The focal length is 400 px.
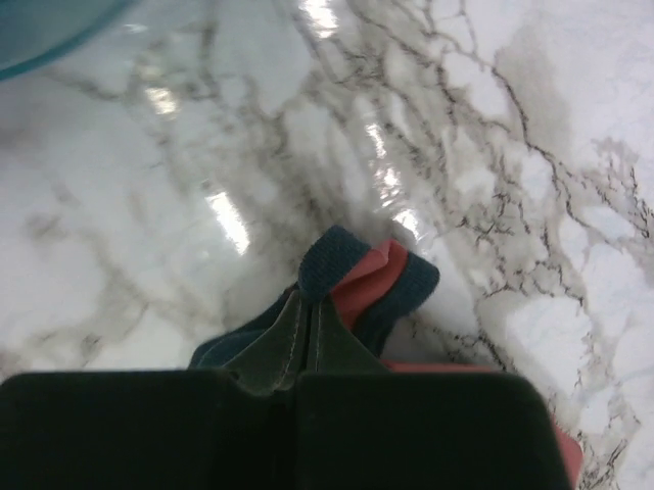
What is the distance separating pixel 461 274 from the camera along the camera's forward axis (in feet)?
0.621

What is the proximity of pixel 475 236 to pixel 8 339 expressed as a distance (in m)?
0.228

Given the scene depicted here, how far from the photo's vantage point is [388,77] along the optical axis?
0.512 ft

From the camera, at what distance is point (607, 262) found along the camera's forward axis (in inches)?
7.51

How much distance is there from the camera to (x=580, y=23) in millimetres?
152

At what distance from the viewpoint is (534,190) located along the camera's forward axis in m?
0.176

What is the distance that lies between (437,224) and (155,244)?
126 millimetres

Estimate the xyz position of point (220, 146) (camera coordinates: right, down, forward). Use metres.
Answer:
(-0.045, -0.041, 0.163)

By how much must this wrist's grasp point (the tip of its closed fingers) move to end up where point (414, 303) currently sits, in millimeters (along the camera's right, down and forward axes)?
(39, 3, 8)

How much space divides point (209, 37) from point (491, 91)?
4.37 inches

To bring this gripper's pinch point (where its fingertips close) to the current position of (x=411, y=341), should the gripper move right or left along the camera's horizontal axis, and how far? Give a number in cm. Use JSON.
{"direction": "right", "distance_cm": 4.7}

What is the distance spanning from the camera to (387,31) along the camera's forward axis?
0.492 feet

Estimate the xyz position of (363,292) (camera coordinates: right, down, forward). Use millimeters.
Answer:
(12, 17, 150)

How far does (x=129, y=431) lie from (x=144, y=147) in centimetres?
15.4

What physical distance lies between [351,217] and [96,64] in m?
0.116

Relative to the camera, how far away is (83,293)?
18.5 cm

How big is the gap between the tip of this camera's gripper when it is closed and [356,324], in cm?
2.2

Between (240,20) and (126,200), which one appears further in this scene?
(126,200)

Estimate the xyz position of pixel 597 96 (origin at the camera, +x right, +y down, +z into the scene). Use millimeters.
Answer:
(109, -62, 162)

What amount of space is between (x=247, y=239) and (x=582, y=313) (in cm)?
17.0

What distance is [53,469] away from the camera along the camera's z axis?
30 millimetres

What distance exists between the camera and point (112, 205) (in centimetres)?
17.0

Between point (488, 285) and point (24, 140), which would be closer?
point (24, 140)

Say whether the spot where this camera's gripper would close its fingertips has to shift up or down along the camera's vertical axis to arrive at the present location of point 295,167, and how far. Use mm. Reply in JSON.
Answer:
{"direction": "up", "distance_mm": 53}
